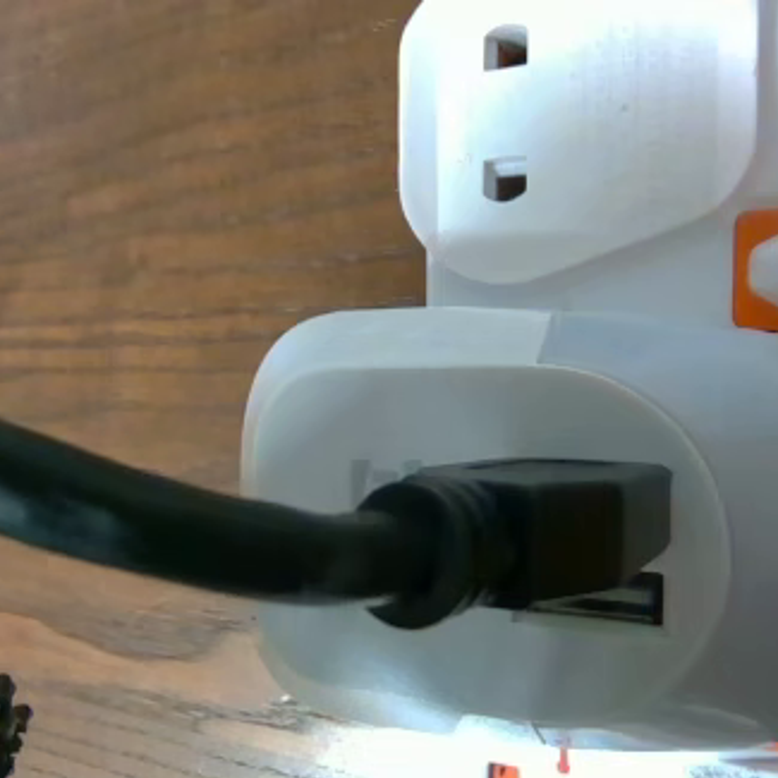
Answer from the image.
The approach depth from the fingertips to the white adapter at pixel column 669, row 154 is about 3 cm.
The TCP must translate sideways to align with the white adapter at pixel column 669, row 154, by 4 cm to the right.
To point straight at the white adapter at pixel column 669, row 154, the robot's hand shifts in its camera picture up.
